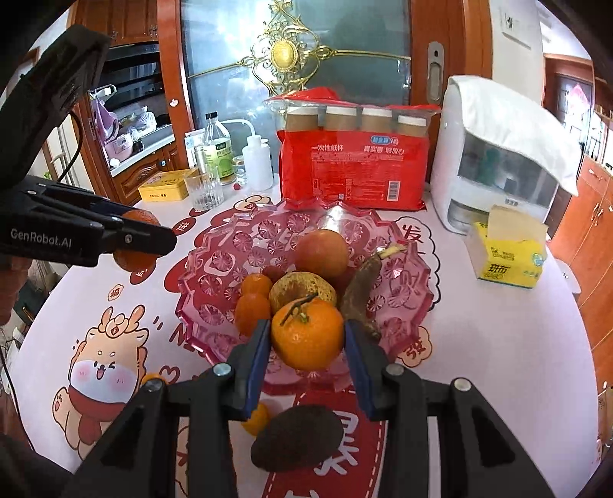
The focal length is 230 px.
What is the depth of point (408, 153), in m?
0.358
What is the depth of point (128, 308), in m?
0.288
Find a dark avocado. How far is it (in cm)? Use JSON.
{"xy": [298, 436], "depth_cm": 14.0}
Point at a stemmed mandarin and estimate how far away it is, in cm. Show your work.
Pixel: (307, 333)
Edges: (271, 334), (343, 334)
Span in the image = 343 - 271 = 72 px
Physical span ≈ 3.5 cm
Distance = focal length * physical span / span in the image = 230 * 3.5 / 72 = 11.2 cm
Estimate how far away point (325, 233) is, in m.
0.279
